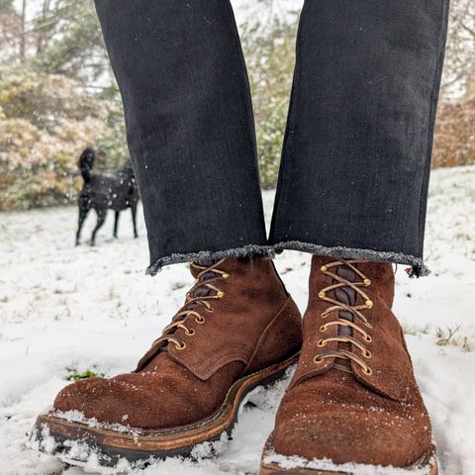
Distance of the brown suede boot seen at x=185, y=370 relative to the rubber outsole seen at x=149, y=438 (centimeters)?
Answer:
9.7 cm
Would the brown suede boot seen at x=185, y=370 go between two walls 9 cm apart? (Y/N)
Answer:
N
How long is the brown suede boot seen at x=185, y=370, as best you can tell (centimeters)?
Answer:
28.7 cm
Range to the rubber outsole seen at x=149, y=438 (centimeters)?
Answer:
73.3 cm
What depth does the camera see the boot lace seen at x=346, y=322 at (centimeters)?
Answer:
79.7 cm
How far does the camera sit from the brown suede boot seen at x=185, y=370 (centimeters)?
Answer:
81.0 cm
